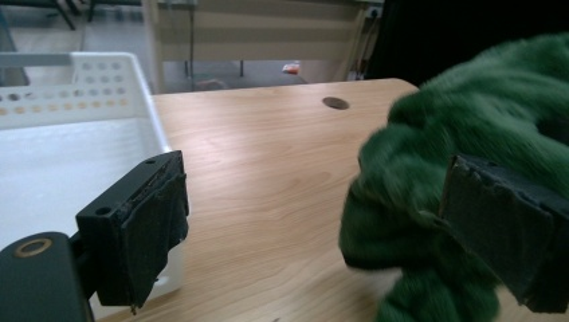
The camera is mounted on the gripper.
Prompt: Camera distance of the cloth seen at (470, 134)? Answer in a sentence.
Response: That's 136 millimeters.

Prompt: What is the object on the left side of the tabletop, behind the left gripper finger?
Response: A white plastic basket

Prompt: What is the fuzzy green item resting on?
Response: The fuzzy green item is on the wooden table.

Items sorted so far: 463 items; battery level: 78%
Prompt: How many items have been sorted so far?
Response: 463 items

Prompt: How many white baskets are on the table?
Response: One

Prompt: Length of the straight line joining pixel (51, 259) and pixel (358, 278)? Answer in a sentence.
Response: That's roughly 230 millimeters.

